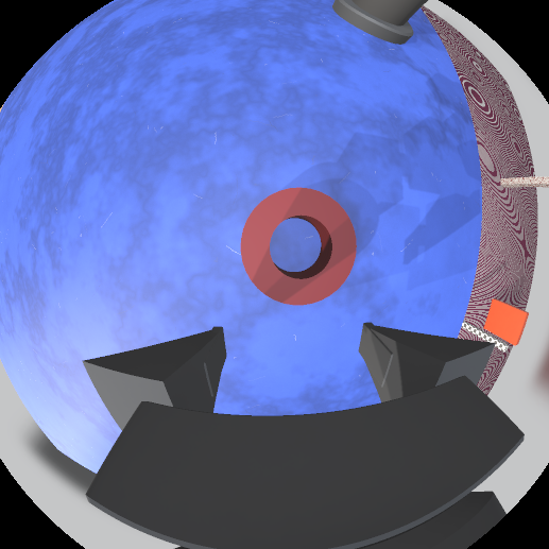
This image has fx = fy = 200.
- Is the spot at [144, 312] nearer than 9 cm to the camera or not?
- nope
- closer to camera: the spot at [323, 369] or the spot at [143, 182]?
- the spot at [143, 182]
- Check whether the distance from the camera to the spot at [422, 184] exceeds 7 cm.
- yep
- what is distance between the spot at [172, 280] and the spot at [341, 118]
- about 15.3 cm
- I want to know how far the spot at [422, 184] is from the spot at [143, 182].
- about 19.5 cm
